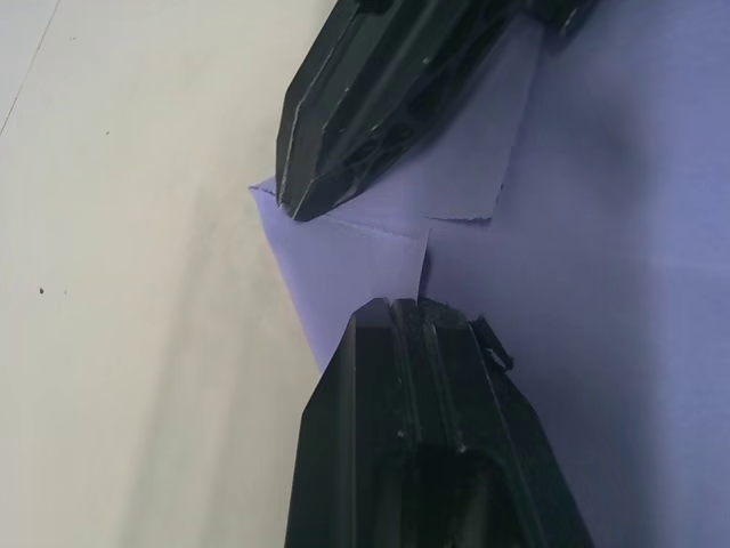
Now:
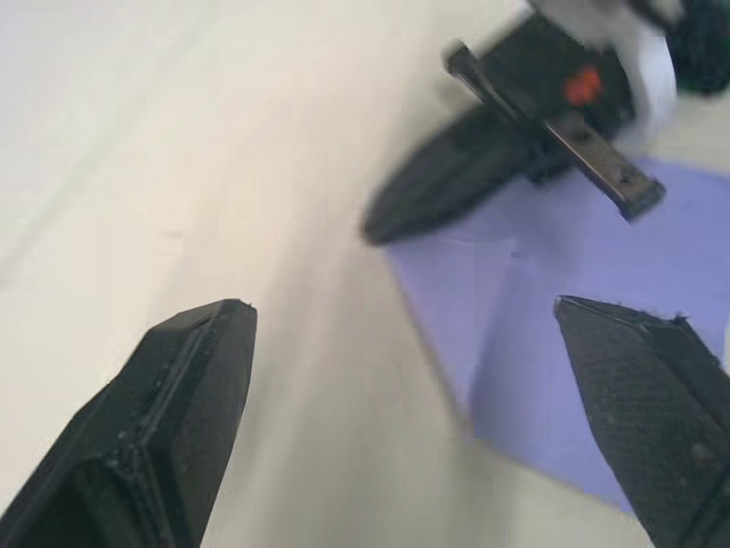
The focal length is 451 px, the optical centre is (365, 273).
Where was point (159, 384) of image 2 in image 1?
on the gripper
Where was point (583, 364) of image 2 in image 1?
on the gripper
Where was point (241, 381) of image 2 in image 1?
on the gripper
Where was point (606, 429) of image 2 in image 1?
on the gripper
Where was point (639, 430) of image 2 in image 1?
on the gripper
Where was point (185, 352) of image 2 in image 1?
on the gripper
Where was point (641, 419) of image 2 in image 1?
on the gripper
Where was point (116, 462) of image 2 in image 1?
on the gripper
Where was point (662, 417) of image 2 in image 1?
on the gripper
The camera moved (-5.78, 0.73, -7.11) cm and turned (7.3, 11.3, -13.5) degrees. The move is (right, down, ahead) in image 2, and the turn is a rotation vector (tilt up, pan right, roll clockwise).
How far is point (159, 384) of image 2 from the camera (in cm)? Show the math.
Same point in image 1: it moves with the camera, so can't triangulate
Estimated depth ~ 6.2 cm
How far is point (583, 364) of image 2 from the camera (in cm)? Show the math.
Same point in image 1: it moves with the camera, so can't triangulate
Estimated depth ~ 8.7 cm
